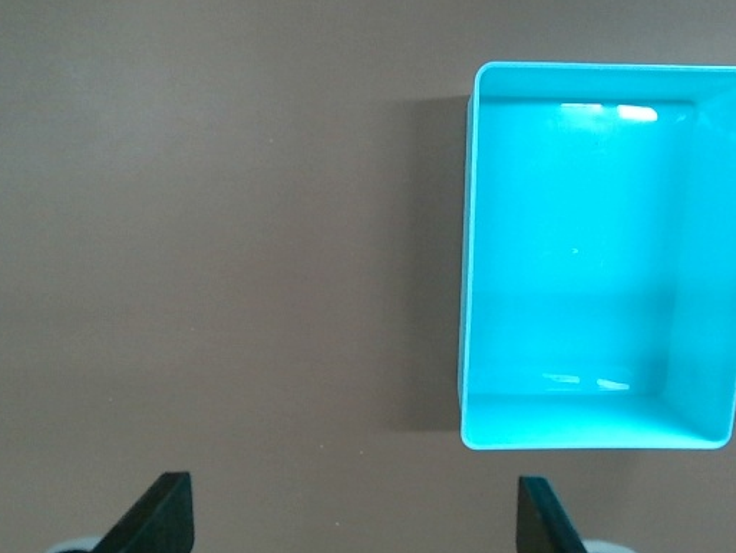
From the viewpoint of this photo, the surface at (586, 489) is 59cm away.
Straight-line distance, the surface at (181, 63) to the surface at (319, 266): 23cm.
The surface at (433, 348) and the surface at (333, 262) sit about 13cm from each other.
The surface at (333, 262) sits 55cm from the camera.
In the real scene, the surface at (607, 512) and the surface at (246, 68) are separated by 59cm, point to point.
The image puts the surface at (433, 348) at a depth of 56cm.
